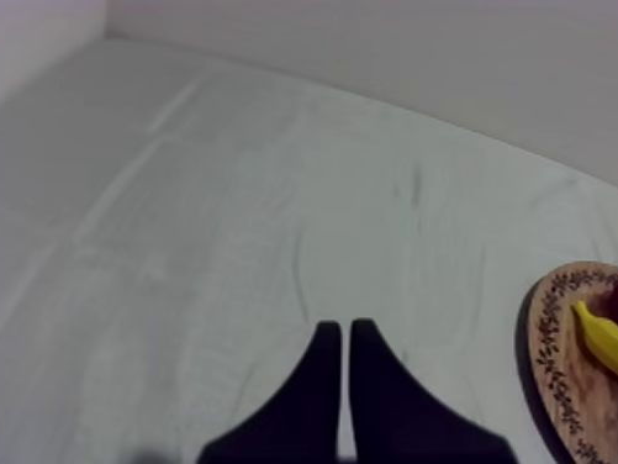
- The point at x=263, y=269: more than 20 cm from the lens or not? Reply YES or NO.
- YES
- The point at x=68, y=204: more than 70 cm from the lens or not? Reply YES or NO.
- NO
- The point at x=170, y=31: more than 43 cm from the lens or not? Reply YES or NO.
- YES
- The point at x=607, y=52: more than 100 cm from the lens or not? Reply YES or NO.
- NO
- The point at x=429, y=384: more than 50 cm from the lens or not? Reply YES or NO.
- NO
- The point at x=565, y=256: more than 29 cm from the lens or not? Reply YES or NO.
- YES
- How far is it from the point at x=68, y=204 over to the point at x=259, y=325? Roughly is fine.
- 21 cm
- So how far away from us is the point at x=259, y=325 in this picture? Roughly is fine.
- 34 cm
